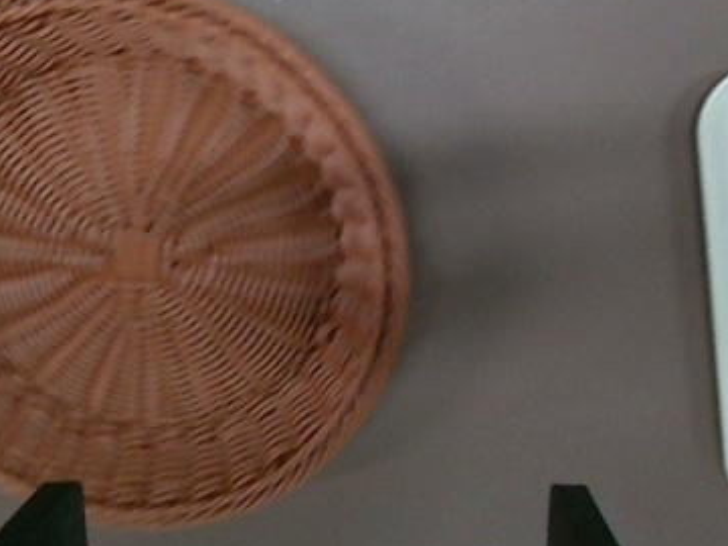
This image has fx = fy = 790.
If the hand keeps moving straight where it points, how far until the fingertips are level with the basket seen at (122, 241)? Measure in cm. That'd be 27.9 cm.
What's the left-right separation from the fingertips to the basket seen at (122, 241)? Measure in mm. It's 131 mm left.
